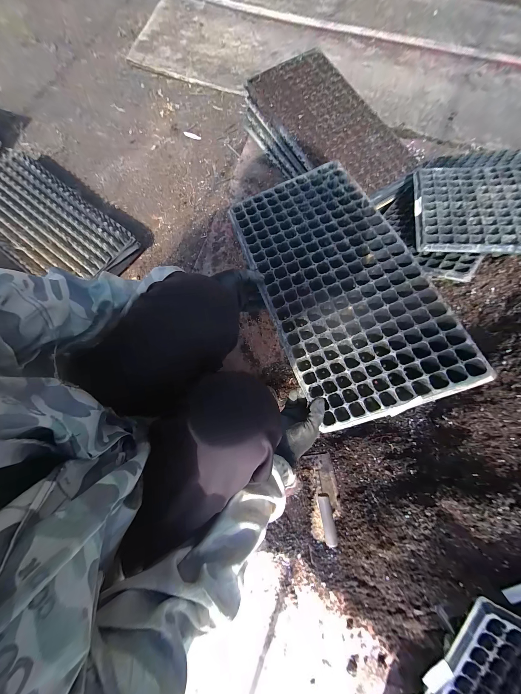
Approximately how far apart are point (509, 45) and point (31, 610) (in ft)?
6.674

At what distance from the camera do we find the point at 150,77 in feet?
3.030

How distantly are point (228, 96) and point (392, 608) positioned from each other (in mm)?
1707

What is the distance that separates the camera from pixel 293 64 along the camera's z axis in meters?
0.699

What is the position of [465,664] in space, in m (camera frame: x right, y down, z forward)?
(0.306, 0.473, 0.340)

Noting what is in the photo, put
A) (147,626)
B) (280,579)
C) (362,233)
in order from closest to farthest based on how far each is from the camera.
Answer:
1. (147,626)
2. (362,233)
3. (280,579)

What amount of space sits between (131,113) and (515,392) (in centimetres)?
149.0

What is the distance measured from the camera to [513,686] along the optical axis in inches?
13.06

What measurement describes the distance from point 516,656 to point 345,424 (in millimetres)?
393

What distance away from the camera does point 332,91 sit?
69.6cm

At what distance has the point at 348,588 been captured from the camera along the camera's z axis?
552 millimetres

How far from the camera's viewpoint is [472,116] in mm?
871

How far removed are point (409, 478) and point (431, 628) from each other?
33.0cm

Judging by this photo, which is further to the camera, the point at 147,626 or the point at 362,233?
the point at 362,233

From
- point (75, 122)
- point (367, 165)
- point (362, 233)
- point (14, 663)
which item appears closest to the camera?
point (14, 663)

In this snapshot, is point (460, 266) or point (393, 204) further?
point (393, 204)

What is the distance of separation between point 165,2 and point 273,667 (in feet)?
7.525

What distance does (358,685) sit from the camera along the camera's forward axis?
518 millimetres

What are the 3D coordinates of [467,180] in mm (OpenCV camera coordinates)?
(479, -385, 528)

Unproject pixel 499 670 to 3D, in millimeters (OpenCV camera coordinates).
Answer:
(350, 474, 334)

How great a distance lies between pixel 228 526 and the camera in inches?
10.96

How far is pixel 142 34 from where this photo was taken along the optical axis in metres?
0.961

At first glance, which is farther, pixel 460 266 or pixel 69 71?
pixel 69 71
